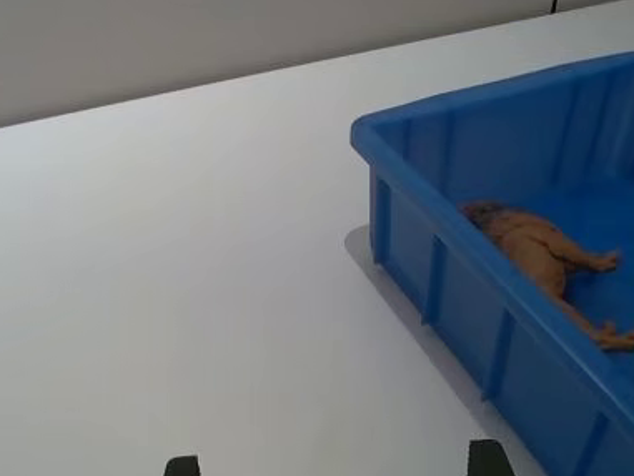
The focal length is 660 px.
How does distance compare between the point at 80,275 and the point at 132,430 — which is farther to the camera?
the point at 80,275

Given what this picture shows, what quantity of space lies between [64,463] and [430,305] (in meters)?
0.158

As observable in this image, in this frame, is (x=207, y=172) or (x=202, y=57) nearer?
(x=207, y=172)

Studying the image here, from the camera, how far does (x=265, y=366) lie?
0.904 feet

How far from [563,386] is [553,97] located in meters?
0.171

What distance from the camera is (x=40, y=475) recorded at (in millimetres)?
235

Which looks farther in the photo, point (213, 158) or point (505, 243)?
point (213, 158)

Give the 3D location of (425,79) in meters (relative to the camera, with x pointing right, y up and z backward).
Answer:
(0.078, 0.115, -0.481)

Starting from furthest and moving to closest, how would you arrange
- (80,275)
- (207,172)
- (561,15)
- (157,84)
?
(561,15) → (157,84) → (207,172) → (80,275)

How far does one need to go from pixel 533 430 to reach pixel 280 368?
102 millimetres

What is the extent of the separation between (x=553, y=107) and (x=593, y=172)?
0.061m

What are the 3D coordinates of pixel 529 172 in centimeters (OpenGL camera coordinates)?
(11.1, 3.4, -34.6)

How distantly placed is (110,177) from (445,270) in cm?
21.8

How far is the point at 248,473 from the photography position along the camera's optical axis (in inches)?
9.32

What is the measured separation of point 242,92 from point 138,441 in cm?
28.7

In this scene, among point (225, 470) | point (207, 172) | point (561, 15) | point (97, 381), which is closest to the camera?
point (225, 470)

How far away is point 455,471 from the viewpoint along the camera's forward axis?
24.0cm

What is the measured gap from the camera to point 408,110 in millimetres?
296

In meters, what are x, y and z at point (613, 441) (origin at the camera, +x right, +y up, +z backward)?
(0.086, -0.059, -0.191)

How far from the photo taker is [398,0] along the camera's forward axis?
52.2 centimetres

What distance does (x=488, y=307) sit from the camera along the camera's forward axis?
235 mm

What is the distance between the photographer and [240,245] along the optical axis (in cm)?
33.7

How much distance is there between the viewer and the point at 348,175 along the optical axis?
386mm
